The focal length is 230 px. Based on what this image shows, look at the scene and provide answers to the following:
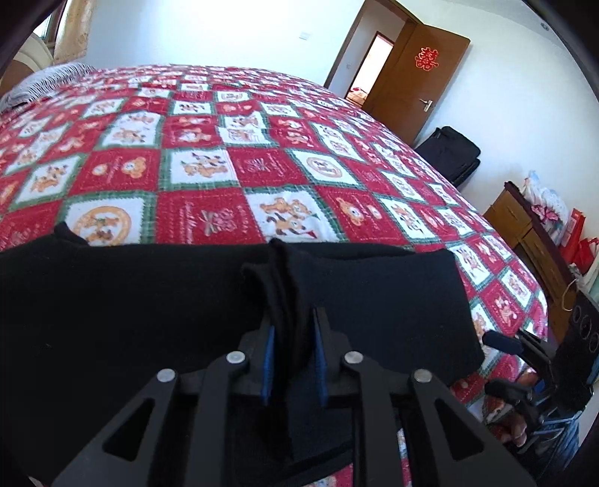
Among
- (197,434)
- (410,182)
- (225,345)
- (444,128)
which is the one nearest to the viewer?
(197,434)

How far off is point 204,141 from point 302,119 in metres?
0.260

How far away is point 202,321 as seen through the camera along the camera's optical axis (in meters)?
0.106

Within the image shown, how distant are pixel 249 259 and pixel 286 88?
2.810ft

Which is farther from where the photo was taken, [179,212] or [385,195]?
[385,195]

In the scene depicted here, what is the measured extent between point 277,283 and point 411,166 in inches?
23.39

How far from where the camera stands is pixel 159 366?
0.087 meters

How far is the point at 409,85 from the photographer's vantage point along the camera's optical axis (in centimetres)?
183.9

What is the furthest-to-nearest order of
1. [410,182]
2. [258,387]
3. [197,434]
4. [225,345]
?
1. [410,182]
2. [225,345]
3. [258,387]
4. [197,434]

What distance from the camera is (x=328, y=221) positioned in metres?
0.225

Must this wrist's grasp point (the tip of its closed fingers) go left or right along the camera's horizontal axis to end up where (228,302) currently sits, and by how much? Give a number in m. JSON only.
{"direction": "left", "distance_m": 0.034}

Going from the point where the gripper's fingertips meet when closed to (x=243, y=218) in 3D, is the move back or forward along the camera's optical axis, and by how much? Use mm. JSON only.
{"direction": "forward", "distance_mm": 63}

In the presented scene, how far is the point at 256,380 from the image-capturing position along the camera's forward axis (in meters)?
0.068

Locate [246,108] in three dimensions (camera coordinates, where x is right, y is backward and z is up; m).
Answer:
(-0.096, -0.403, 0.309)

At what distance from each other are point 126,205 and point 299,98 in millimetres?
727

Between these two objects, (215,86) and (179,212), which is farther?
(215,86)

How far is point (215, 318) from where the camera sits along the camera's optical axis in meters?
0.110

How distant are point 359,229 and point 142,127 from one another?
33.5 centimetres

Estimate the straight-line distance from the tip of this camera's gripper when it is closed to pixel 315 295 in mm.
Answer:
18

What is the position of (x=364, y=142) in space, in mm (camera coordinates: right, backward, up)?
(180, -508, 285)

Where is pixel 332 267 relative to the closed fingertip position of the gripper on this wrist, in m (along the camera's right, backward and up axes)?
(0.027, -0.022, 0.027)

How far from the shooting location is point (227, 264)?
130 mm

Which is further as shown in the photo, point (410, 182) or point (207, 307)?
point (410, 182)

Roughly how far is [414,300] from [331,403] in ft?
0.433

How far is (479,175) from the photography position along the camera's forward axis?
1.535 metres

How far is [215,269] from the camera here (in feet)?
0.409

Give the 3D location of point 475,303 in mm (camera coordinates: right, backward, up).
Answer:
(249, -233, -65)
